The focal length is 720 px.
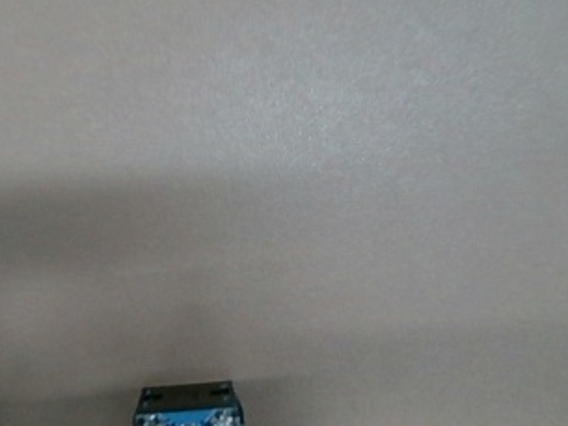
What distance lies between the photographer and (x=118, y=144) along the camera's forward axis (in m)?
0.246

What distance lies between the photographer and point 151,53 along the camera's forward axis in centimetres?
24.5

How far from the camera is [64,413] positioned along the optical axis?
250mm

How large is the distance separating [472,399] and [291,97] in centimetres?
12.5

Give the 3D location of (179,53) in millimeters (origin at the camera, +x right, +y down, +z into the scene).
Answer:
(-36, -55, 247)

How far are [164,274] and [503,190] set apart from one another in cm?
12.1

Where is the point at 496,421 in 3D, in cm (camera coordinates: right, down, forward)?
(7.4, 7.4, 27.0)

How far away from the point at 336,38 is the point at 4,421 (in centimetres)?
18.0

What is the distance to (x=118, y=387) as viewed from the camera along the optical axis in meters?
0.252

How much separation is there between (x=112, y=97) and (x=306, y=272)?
91mm

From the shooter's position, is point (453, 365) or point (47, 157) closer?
point (47, 157)

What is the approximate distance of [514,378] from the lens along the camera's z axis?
26.9cm

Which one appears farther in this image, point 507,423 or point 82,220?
point 507,423

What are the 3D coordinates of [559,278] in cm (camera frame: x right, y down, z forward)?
(9.5, 2.3, 26.9)

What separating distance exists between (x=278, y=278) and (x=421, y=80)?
8.4cm

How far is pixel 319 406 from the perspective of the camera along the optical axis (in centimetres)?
26.2

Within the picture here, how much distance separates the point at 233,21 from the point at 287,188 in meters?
0.061

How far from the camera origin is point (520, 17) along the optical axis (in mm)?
261

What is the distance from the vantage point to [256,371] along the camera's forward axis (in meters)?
0.258

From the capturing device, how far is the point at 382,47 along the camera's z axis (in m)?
0.255
